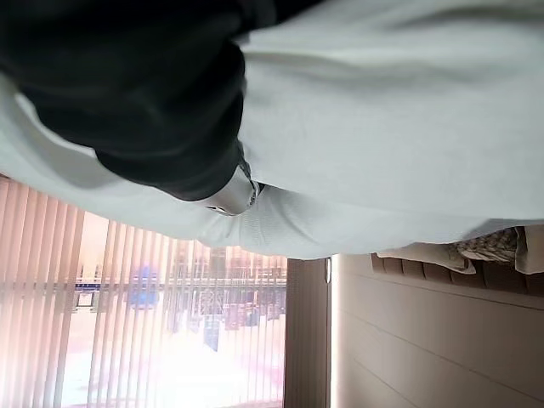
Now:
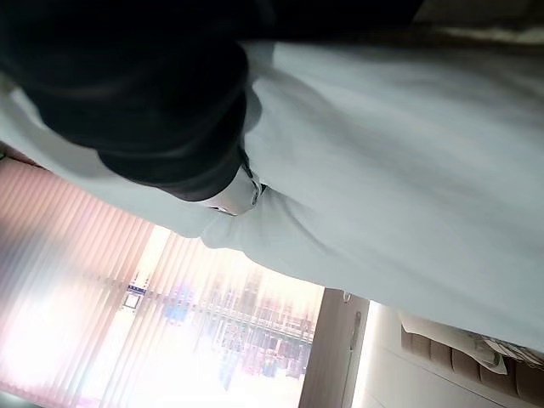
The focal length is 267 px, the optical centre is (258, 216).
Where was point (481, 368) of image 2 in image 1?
[452, 272]
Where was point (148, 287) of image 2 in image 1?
[101, 280]
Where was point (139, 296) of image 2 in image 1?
[93, 292]
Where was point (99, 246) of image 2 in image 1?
[19, 248]
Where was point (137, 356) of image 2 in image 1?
[112, 353]
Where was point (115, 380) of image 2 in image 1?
[94, 384]
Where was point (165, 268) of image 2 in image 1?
[115, 254]
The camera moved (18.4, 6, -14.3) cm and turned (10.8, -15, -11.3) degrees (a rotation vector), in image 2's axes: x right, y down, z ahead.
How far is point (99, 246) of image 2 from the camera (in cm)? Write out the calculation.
Same point in image 1: (19, 248)
Lens distortion: small
Without the rotation = (19, 248) rotated by (-10.8, 15, 11.3) degrees = (113, 256)
Disparity in x = 113 − 99 = 14 px
Pixels from centre = 113 − 258 = -145 px
Depth = (focal length × move right − pixels from centre × move ahead) ÷ disparity = (267 × 18.4 − (-145) × (-14.3)) ÷ 14 = (4912.8 − 2073.5) ÷ 14 = 2839.3 ÷ 14 = 202.8 cm
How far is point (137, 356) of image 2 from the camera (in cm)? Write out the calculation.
Same point in image 1: (112, 353)
Lens distortion: small
Without the rotation = (112, 353) rotated by (-10.8, 15, 11.3) degrees = (155, 377)
Disparity in y = 377 − 356 = 21 px
Pixels from centre = 377 − 216 = 161 px
Depth = (focal length × move down − pixels from centre × move ahead) ÷ disparity = (267 × 6 − 161 × (-14.3)) ÷ 21 = (1602 − (-2302.3)) ÷ 21 = 3904.3 ÷ 21 = 185.9 cm
